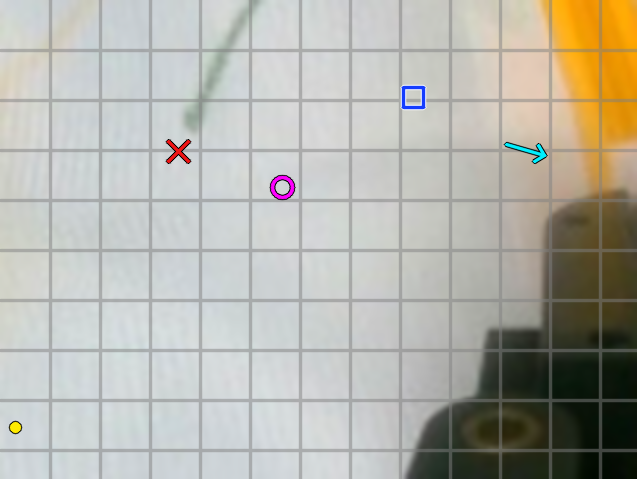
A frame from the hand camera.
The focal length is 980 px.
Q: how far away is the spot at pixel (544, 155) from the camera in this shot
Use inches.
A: 4.4in
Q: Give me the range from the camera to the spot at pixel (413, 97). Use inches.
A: 4.7in
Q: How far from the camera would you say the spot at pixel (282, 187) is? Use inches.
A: 4.6in
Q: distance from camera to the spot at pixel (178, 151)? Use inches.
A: 4.8in
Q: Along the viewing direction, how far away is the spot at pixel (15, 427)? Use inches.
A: 4.5in
